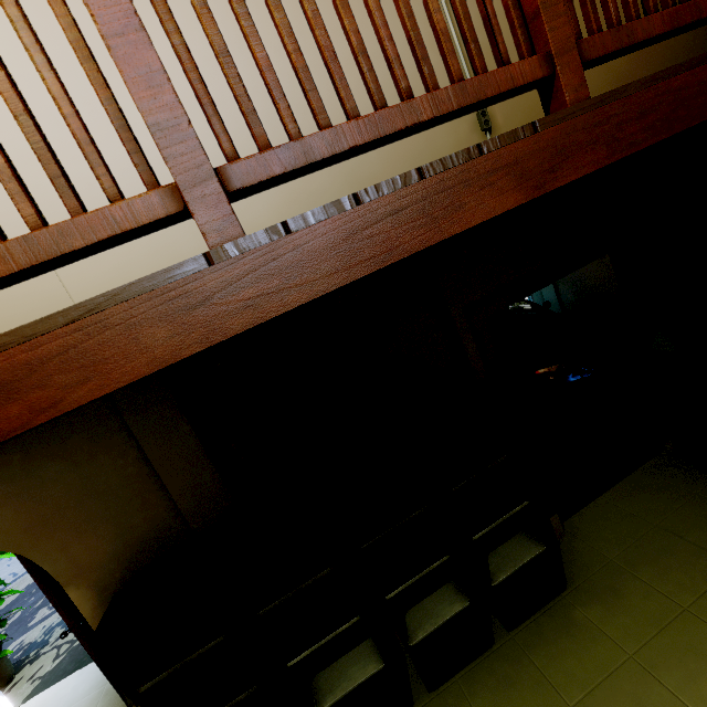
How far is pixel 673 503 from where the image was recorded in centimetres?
301

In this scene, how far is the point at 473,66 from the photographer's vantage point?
105 centimetres

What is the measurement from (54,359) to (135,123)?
1.96 m

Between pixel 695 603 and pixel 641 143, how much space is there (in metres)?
2.90

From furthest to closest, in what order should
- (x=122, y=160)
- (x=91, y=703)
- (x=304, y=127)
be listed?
(x=91, y=703) > (x=304, y=127) > (x=122, y=160)

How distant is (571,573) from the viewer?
2.82 m

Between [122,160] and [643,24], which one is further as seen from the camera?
[122,160]

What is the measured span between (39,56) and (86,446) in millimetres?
2027

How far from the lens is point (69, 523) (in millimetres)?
2121

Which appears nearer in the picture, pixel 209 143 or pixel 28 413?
pixel 28 413

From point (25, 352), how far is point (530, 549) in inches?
124

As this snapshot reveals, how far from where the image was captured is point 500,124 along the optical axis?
2682 mm

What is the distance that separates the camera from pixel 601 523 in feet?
10.2

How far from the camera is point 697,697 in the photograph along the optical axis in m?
1.93

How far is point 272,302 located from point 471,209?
0.63 meters

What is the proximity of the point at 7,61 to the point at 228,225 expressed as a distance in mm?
2226

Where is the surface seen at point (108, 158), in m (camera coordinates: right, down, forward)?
(-1.41, -1.12, 2.04)

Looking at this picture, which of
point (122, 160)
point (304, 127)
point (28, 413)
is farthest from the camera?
point (304, 127)

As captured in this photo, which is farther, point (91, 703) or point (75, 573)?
point (91, 703)

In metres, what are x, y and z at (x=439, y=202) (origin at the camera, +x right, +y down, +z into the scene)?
(0.24, -0.43, 1.00)

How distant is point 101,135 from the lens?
2018 millimetres

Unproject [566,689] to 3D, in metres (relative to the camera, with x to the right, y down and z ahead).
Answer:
(1.32, 2.08, 2.19)

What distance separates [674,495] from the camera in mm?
3066
